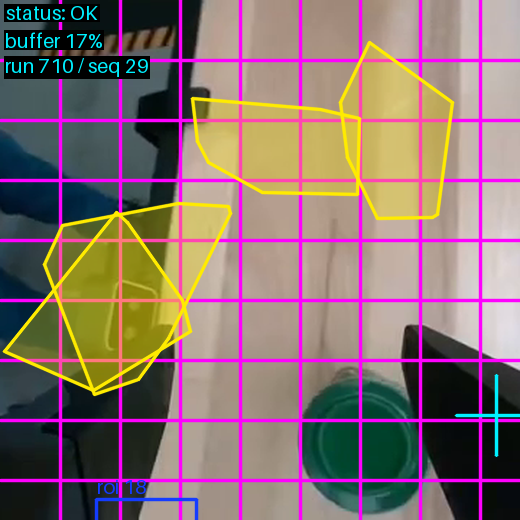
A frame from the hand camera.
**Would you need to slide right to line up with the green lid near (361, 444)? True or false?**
true

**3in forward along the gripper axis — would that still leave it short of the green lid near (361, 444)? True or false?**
false

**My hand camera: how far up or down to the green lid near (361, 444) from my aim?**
2in down

